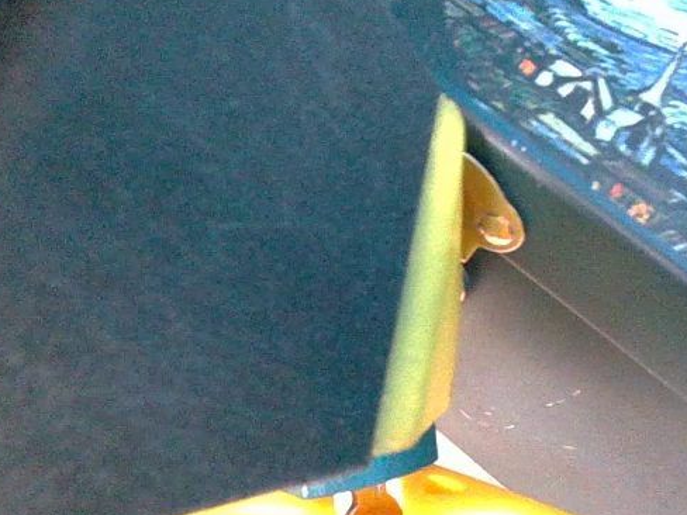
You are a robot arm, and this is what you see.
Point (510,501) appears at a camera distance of 70 mm.
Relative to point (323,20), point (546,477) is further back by 66 mm.
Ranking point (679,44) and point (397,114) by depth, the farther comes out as point (679,44).
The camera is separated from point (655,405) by 80 mm.
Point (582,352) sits 83 mm from the camera.
